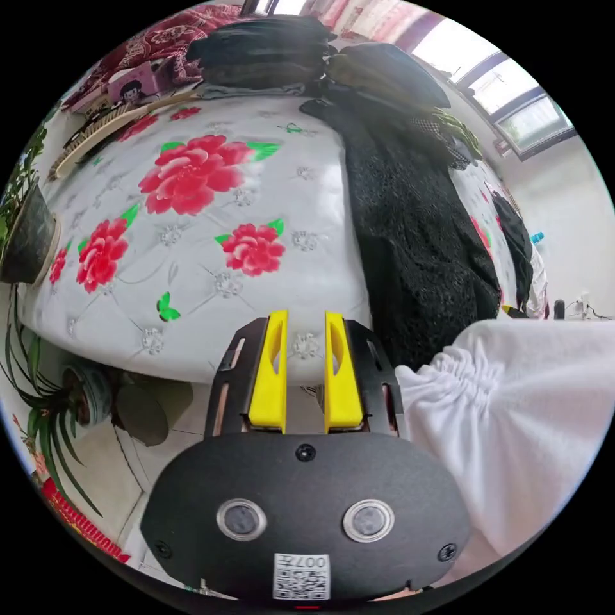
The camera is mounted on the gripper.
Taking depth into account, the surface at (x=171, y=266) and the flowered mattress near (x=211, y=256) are 2.2 inches apart.
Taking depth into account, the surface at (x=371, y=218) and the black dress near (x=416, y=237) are 3.9 inches apart.
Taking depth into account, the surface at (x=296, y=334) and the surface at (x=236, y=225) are 6.4 inches apart.
